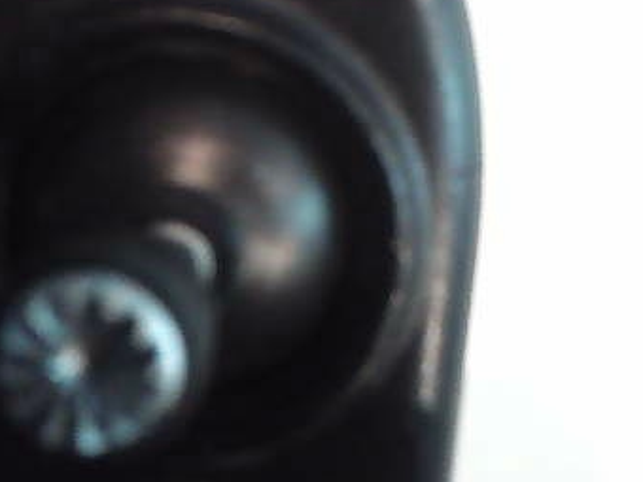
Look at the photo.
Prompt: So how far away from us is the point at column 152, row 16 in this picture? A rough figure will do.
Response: 6 cm.

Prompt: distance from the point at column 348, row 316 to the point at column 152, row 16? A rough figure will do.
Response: 3 cm.

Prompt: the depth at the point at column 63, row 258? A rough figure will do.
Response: 6 cm.

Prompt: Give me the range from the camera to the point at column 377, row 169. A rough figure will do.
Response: 6 cm.

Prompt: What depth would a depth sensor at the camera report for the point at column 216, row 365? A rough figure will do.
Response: 7 cm.

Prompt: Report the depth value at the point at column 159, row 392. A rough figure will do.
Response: 6 cm.

